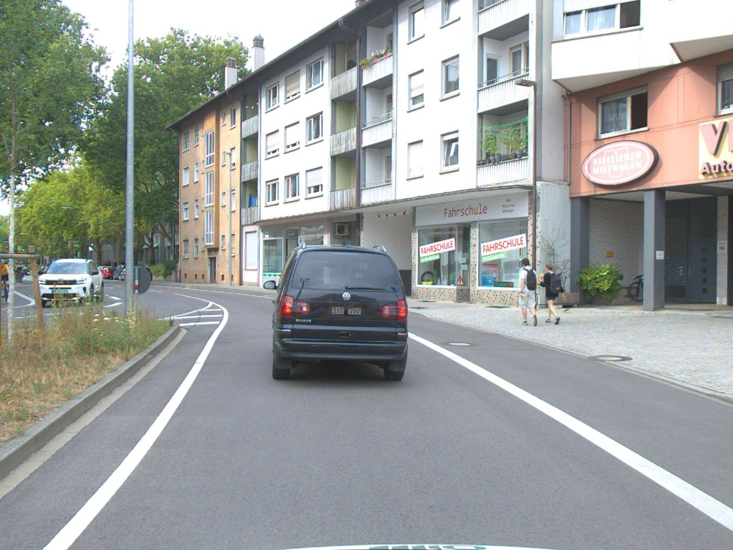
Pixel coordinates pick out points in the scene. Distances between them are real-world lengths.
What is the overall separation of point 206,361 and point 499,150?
17925 millimetres

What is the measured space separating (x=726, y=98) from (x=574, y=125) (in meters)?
4.88

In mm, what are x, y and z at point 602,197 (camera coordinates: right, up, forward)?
(8321, 2614, 25832)

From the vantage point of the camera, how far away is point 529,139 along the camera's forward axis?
2526 cm

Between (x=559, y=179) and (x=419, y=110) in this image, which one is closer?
(x=559, y=179)

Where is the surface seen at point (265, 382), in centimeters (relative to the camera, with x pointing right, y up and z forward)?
(-125, -126, 918)

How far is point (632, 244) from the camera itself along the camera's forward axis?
26.7 m

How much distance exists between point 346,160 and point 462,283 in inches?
490

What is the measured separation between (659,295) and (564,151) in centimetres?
592

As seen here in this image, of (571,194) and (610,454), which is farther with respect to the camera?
(571,194)

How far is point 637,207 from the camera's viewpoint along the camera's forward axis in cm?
2680

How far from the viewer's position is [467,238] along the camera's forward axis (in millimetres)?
29601

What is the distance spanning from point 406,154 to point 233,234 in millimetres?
22162

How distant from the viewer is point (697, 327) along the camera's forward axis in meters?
17.2

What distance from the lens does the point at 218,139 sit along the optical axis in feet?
178

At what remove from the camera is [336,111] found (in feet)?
126

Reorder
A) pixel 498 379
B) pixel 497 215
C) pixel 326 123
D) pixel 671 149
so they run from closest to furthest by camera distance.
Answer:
pixel 498 379 < pixel 671 149 < pixel 497 215 < pixel 326 123

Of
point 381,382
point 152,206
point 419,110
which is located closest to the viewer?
point 381,382

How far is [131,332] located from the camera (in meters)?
11.6

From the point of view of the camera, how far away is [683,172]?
69.6ft

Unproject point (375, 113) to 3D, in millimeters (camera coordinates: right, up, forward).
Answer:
(427, 7433, 35717)

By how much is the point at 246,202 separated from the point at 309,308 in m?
42.4
